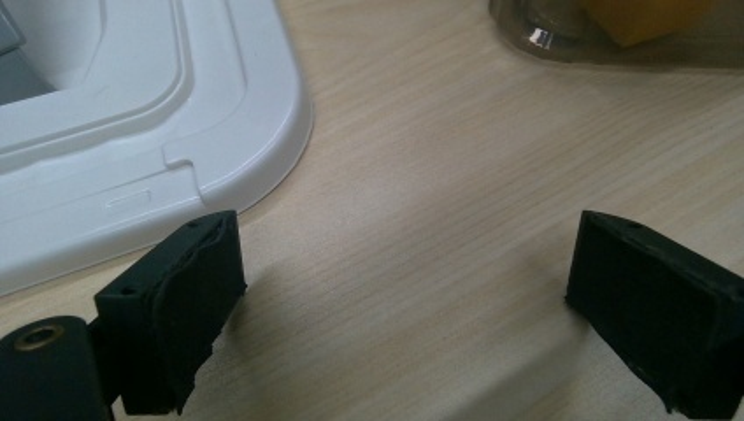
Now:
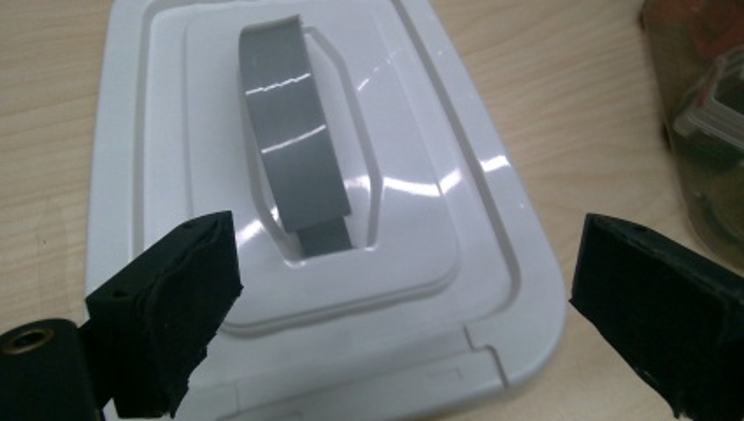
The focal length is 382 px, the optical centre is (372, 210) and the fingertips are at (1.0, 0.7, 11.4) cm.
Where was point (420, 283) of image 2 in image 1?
[127, 110]
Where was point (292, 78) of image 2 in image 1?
out of view
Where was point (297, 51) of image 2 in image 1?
out of view
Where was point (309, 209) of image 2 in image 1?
out of view
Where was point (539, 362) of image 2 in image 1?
[245, 169]
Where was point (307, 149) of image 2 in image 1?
out of view
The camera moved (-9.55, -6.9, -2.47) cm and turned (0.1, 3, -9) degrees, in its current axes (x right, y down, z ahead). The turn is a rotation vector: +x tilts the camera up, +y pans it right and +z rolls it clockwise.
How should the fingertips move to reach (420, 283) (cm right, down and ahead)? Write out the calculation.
Same point in image 1: (127, 110)
Lens distortion: small
With the camera's turn undone = (127, 110) rotated by (-0.1, -3, 9) degrees = (118, 67)
Disparity in x = 118 - 420 = -302 px
Pixels from centre = 118 - 372 = -254 px
Depth = (focal length * move right - pixels from centre * move ahead) / disparity = (382 * (-9.55) - (-254) * (-2.47)) / (-302) = (-3648.1 - 627.38) / (-302) = -4275.48 / (-302) = 14.2 cm
Right of the camera = (x - centre x) * depth / focal length = (420 - 372) * 14.2 / 382 = 1.8 cm
Down from the camera = (y - centre y) * depth / focal length = (283 - 210) * 14.2 / 382 = 2.7 cm
Offset = (right, down, depth) - fingertips = (1.8, 2.7, 14.2) - (1.0, 0.7, 11.4) = (0.8, 2.0, 2.8) cm
Would the fingertips close on that exact spot? no
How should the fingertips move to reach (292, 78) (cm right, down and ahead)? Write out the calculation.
Same point in image 1: out of view, so can't triangulate
Estimated depth: about 13.1 cm
Right of the camera = (x - centre x) * depth / focal length = (292 - 372) * 13.1 / 382 = -2.7 cm
Down from the camera = (y - centre y) * depth / focal length = (78 - 210) * 13.1 / 382 = -4.5 cm
Offset = (right, down, depth) - fingertips = (-2.7, -4.5, 13.1) - (1.0, 0.7, 11.4) = (-3.7, -5.2, 1.7) cm
Would the fingertips close on that exact spot? no
